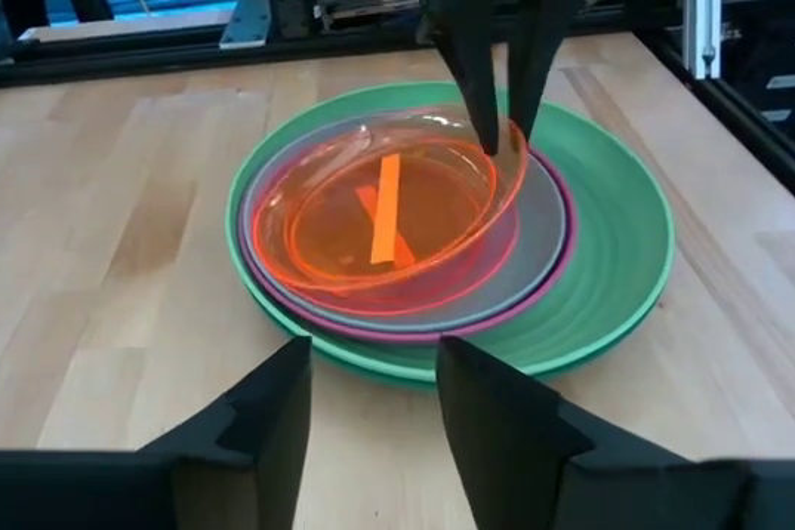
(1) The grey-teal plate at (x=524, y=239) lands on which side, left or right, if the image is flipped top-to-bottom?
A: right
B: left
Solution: A
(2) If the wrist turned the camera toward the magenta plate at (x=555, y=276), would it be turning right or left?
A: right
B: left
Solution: A
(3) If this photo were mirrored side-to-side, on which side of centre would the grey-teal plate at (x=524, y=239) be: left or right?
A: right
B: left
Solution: B
